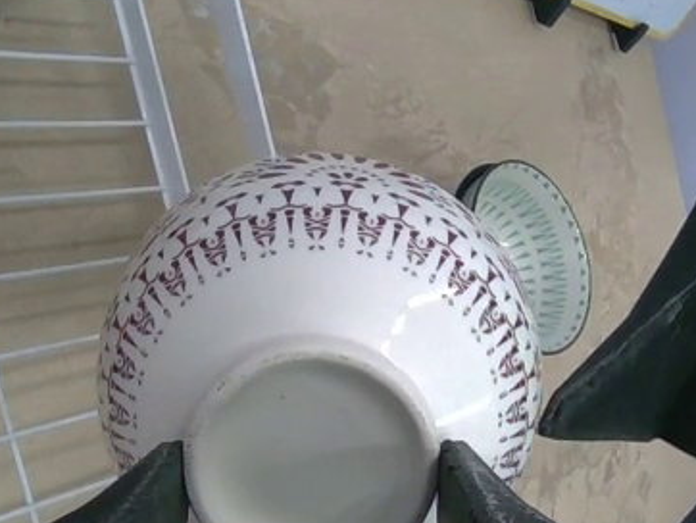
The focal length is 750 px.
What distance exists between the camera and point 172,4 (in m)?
0.382

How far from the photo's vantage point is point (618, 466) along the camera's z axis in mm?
620

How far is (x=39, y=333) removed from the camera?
0.306 metres

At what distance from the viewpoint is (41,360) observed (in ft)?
1.000

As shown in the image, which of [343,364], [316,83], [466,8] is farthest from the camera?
[466,8]

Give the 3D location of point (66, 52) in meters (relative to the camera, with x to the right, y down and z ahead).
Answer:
(-0.123, -0.091, 0.337)

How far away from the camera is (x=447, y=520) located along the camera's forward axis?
0.431ft

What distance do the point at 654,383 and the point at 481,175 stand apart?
0.728 feet

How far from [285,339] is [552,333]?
347 mm

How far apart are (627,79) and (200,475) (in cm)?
71.4

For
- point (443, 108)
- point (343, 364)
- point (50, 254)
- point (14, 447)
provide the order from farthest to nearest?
1. point (443, 108)
2. point (50, 254)
3. point (14, 447)
4. point (343, 364)

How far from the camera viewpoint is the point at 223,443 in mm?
135

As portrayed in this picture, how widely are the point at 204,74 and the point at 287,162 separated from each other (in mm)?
234

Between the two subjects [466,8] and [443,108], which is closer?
[443,108]

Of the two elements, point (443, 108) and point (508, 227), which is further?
point (443, 108)

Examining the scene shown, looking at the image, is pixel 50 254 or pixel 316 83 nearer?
pixel 50 254

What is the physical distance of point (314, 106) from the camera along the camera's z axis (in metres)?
0.438

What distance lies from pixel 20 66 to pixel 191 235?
0.693ft

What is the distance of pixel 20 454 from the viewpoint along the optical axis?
11.37 inches

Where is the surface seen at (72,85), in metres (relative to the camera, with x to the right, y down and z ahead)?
(-0.121, -0.076, 0.337)

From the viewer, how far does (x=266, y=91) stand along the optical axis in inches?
16.35

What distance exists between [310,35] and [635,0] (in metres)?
0.381

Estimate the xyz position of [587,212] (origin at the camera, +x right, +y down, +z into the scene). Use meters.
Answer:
(0.205, -0.041, 0.645)
